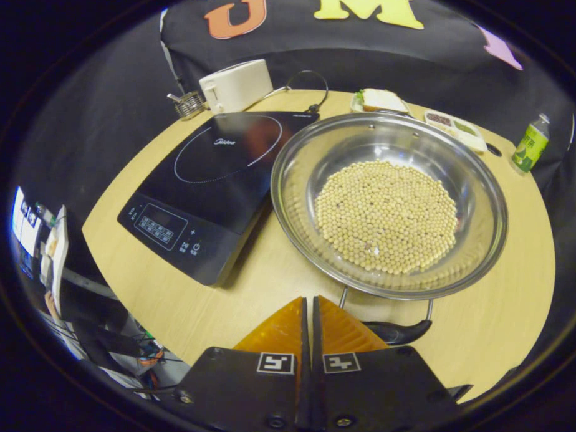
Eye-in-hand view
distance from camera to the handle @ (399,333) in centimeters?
Looks like 11.9 cm.

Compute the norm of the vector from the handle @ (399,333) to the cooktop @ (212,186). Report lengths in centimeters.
Straight line: 27.8 cm.

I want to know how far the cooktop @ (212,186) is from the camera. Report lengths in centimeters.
Close to 25.1 cm.

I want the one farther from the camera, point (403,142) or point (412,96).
Looks like point (412,96).

